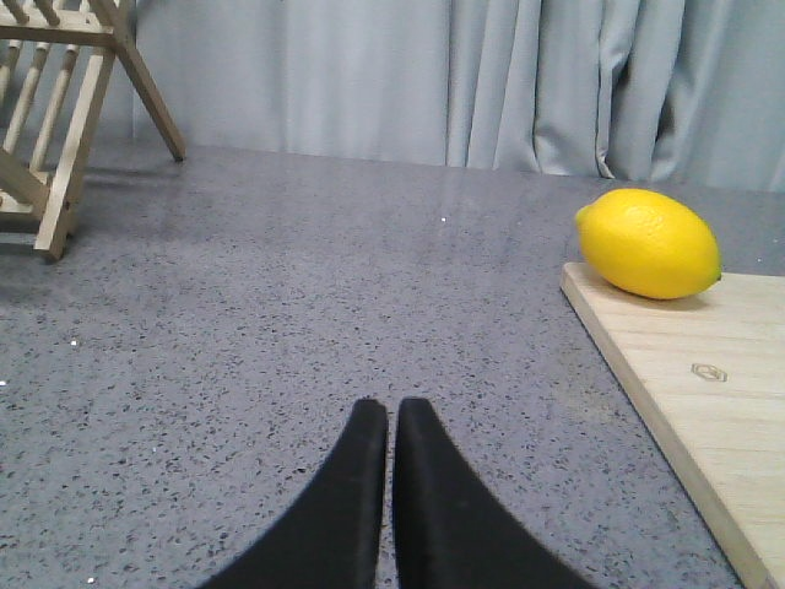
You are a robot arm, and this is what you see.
width (the lemon) - 6.3 cm
